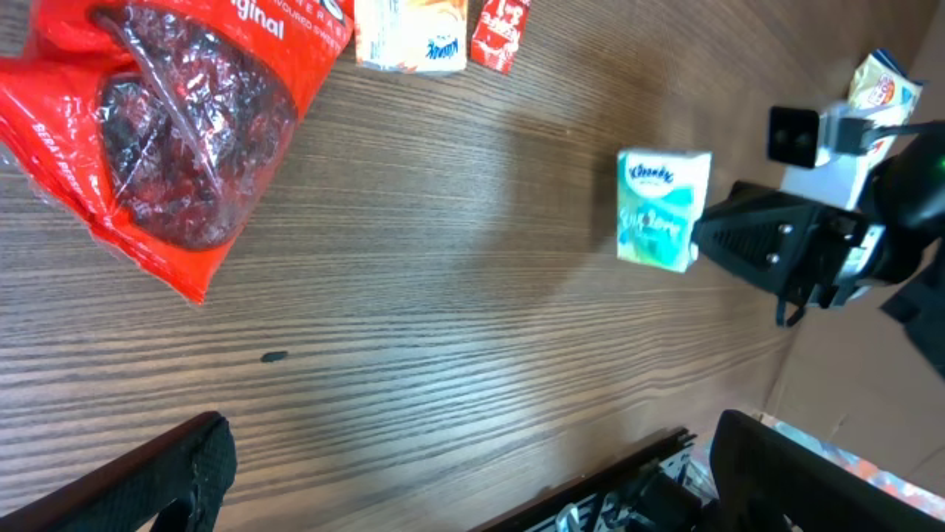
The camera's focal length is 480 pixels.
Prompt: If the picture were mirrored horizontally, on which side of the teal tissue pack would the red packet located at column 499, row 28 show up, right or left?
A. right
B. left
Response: A

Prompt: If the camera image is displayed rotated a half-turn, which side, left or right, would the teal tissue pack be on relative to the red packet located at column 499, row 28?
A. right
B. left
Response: B

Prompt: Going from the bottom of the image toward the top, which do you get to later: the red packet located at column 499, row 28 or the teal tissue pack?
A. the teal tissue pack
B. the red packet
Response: B

